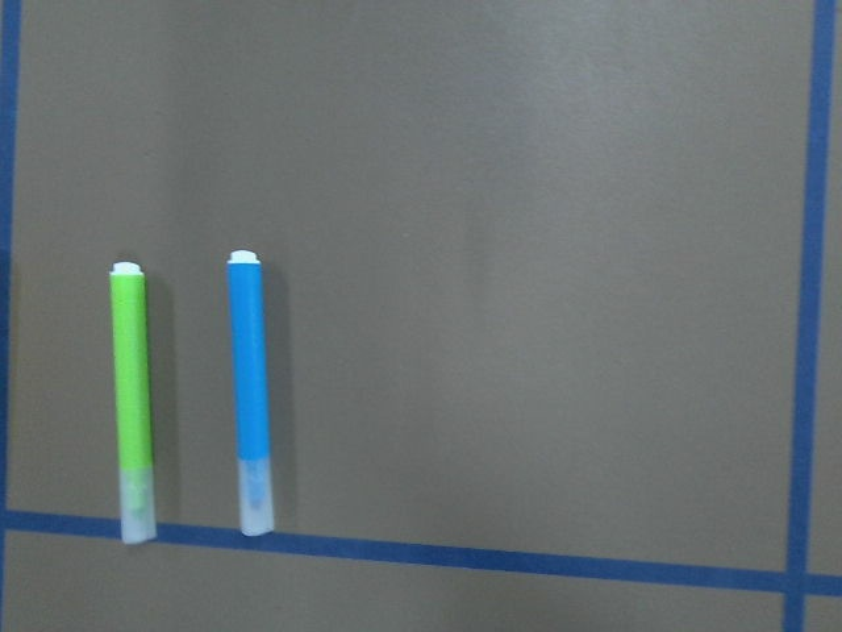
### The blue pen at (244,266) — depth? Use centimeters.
Around 28.6cm

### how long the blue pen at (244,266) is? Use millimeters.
Around 139mm

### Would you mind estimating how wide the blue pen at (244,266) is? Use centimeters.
Around 1.5cm

